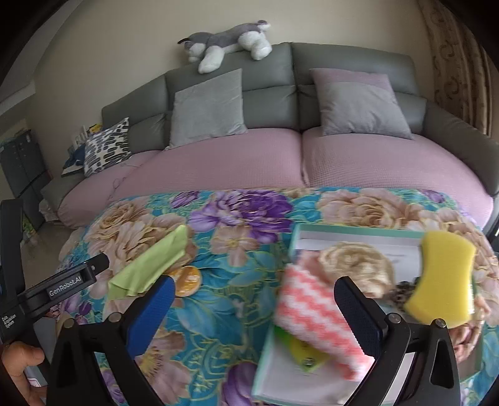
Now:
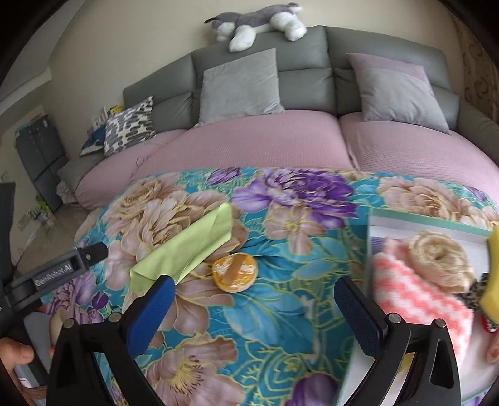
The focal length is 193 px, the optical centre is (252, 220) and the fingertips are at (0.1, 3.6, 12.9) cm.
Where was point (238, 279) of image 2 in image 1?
[185, 285]
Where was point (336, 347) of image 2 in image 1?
[260, 341]
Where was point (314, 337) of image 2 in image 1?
[242, 332]
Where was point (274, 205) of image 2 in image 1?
[221, 225]
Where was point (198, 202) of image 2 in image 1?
[161, 224]
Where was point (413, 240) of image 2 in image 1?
[327, 251]
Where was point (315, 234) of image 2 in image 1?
[251, 249]
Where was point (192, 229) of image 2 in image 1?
[155, 247]
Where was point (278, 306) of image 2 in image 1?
[215, 307]
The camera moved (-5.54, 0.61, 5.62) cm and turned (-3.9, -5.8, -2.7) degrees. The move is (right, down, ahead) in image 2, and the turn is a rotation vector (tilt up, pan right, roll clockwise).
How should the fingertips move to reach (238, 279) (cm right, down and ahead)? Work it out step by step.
In image 1: (185, 285)
Lens distortion: too large to triangulate
Estimated depth ≈ 19.9 cm
Right of the camera ≈ -1.6 cm
Down from the camera ≈ 6.2 cm
Offset = (right, down, depth) - fingertips = (-1.6, 6.2, 19.9) - (0.1, 3.6, 12.9) = (-1.7, 2.6, 7.0) cm
Between the fingers? no
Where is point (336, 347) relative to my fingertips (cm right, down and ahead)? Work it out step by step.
In image 1: (260, 341)
Lens distortion: too large to triangulate
Estimated depth ≈ 13.9 cm
Right of the camera ≈ 7.8 cm
Down from the camera ≈ 11.9 cm
Offset = (right, down, depth) - fingertips = (7.8, 11.9, 13.9) - (0.1, 3.6, 12.9) = (7.7, 8.3, 1.0) cm
Between the fingers? no
